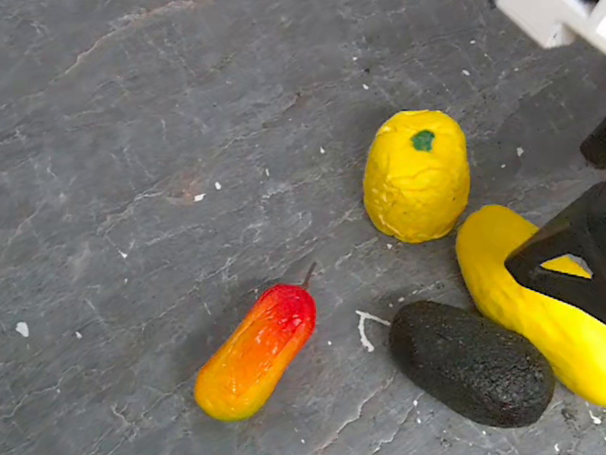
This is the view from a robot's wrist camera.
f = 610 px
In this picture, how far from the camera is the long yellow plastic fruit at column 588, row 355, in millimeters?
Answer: 310
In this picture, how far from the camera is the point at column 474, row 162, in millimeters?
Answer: 408
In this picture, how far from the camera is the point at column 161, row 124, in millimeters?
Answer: 434
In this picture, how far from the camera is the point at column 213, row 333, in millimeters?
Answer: 363
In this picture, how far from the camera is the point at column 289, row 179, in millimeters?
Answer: 409
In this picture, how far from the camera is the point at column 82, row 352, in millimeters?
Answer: 362
